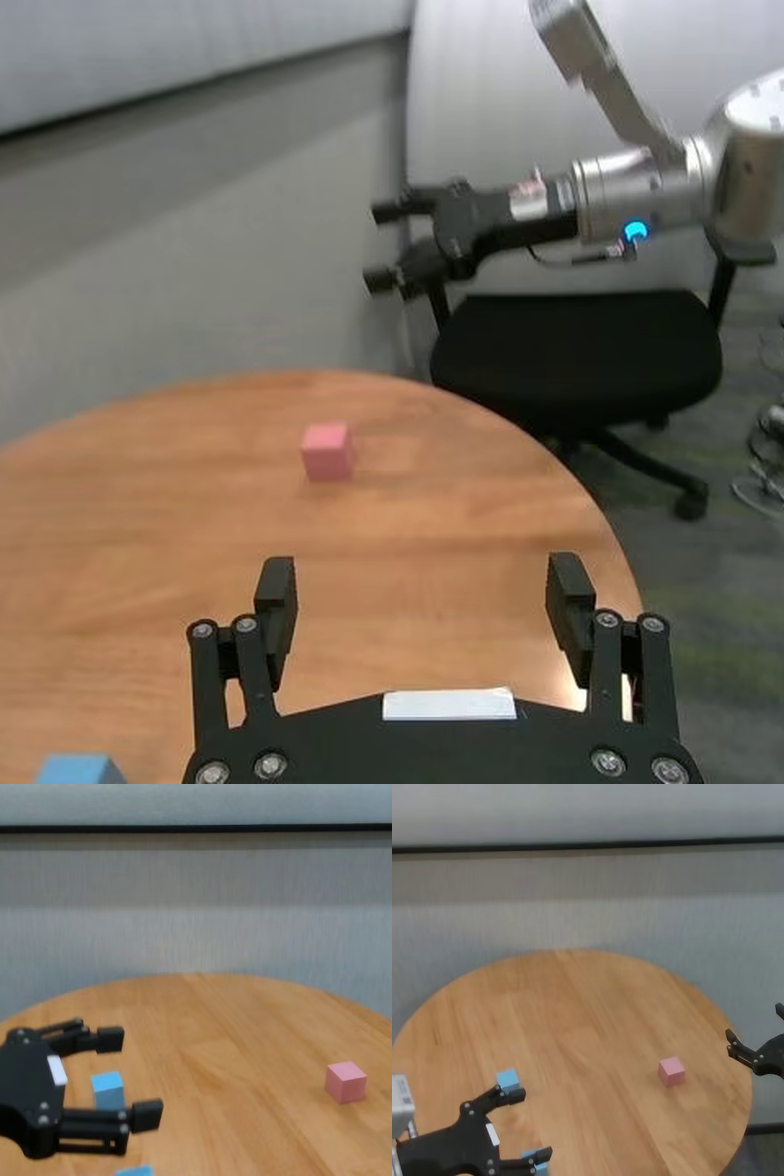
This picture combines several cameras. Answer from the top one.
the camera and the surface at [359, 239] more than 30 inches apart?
Yes.
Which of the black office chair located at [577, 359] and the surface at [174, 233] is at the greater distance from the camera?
Looks like the black office chair located at [577, 359].
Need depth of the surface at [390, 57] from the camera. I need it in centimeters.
Its depth is about 138.3 centimeters.
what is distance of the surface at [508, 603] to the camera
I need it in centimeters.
Estimated at 34.6 centimeters.
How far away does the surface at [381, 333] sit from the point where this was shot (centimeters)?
Its depth is about 143.4 centimeters.
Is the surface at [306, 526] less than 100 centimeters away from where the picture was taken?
Yes.
